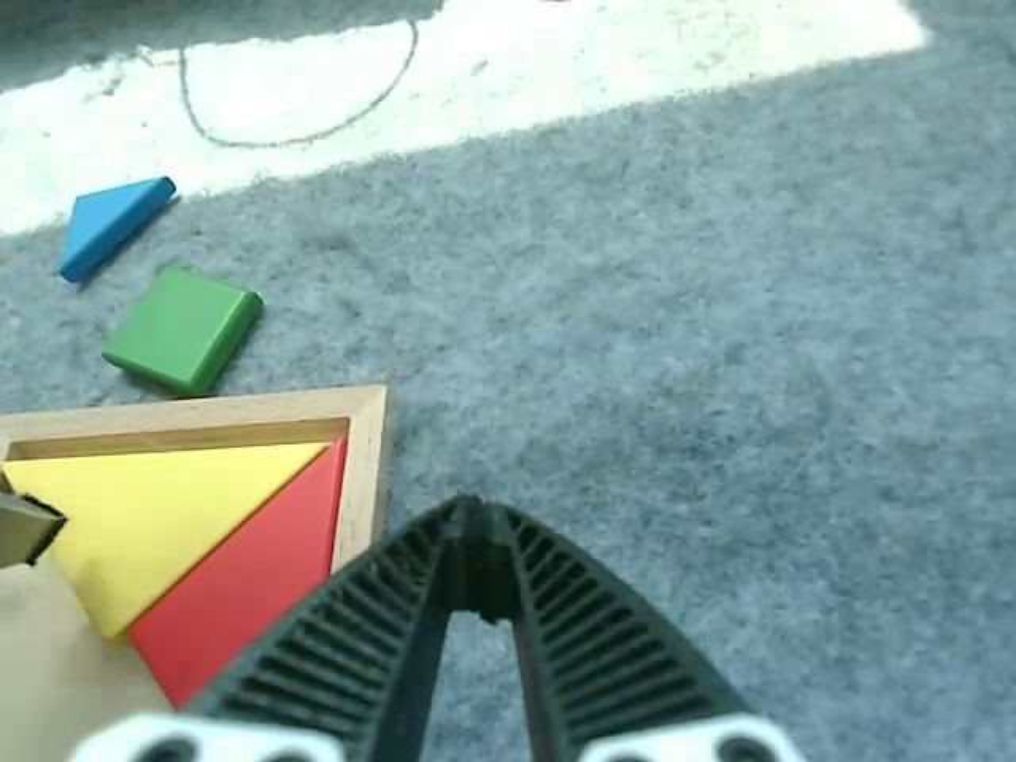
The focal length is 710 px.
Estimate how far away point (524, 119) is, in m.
0.244
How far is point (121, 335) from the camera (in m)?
0.214
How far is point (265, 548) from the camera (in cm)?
17.3
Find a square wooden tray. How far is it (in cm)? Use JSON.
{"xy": [369, 462], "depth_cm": 18.1}
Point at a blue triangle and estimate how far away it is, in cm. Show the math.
Position in the image: (113, 223)
Edge pixels: (59, 259), (146, 180)
Apparent span = √((146 − 59)² + (259 − 180)²) = 118 px
Physical span ≈ 3.8 cm
Distance = focal length × physical span / apparent span = 710 × 3.8 / 118 = 22.9 cm
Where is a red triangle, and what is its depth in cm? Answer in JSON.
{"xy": [253, 581], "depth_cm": 16.9}
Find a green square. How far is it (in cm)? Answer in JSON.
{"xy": [183, 326], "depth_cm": 21.2}
